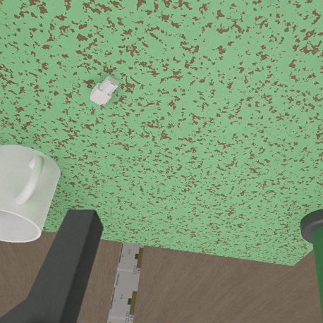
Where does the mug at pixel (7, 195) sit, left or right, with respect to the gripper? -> left
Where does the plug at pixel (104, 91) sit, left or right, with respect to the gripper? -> left
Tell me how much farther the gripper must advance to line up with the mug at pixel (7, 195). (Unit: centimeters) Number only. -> 18.9
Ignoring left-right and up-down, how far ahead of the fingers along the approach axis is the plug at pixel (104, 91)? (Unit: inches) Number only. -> 9.2
